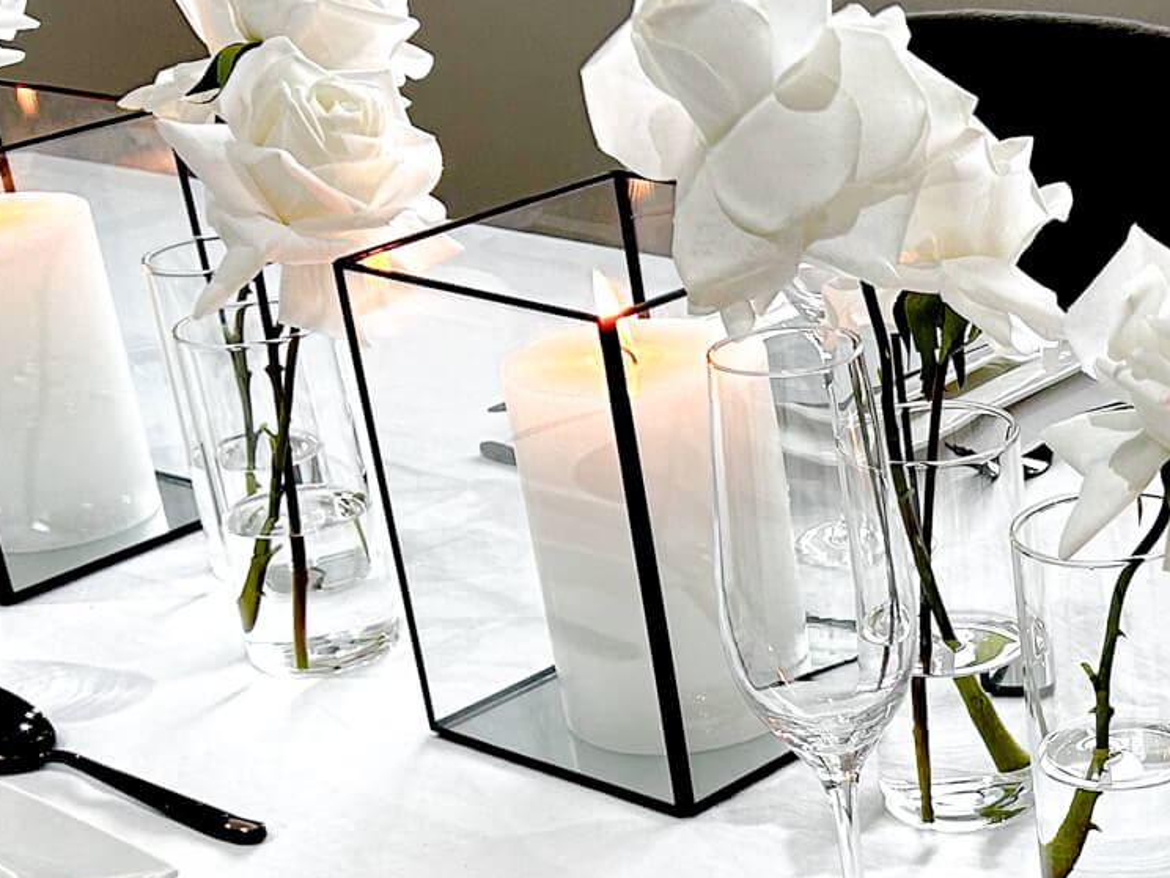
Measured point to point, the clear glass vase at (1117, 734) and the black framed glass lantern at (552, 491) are 22.7 cm apart.
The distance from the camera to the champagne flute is 93.0 cm.
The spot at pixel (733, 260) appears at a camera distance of 87.4 cm.
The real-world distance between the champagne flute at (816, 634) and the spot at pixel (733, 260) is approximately 11.1 cm.
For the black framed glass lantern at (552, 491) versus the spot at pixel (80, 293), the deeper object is the spot at pixel (80, 293).
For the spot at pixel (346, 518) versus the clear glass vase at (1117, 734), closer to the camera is the clear glass vase at (1117, 734).
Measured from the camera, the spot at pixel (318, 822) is 114.8 cm away.
